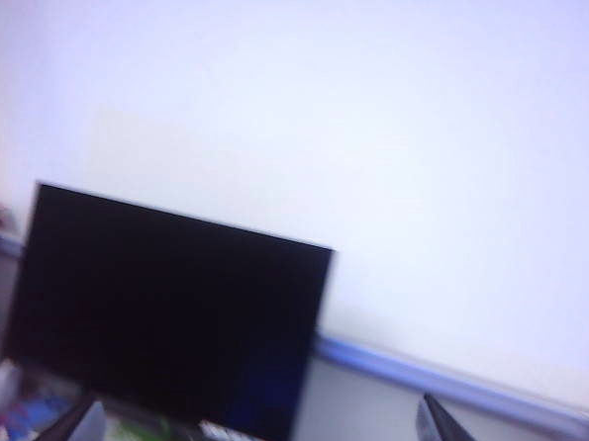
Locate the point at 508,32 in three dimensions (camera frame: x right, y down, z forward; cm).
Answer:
(31.2, -27.5, 65.5)

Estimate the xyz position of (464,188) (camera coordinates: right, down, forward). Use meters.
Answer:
(0.259, -0.049, 0.681)

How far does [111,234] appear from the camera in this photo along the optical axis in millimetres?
742

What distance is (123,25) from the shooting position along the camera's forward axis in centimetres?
85.8

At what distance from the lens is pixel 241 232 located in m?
0.68

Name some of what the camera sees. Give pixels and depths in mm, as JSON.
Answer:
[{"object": "monitor", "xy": [169, 311], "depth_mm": 712}]

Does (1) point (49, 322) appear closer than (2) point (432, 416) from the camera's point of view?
No

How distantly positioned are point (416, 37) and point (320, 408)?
61.6 centimetres

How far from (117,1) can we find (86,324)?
597 millimetres

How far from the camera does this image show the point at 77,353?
760mm

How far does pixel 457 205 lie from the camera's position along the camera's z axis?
68.4 cm

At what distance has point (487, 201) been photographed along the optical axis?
671 millimetres

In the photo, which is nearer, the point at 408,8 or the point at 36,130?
the point at 408,8

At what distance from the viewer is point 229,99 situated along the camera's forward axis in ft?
2.61

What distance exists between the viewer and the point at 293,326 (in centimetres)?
65.5

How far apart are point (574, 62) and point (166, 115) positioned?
0.66m

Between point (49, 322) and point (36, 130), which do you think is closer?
point (49, 322)

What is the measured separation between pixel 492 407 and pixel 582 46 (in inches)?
20.77
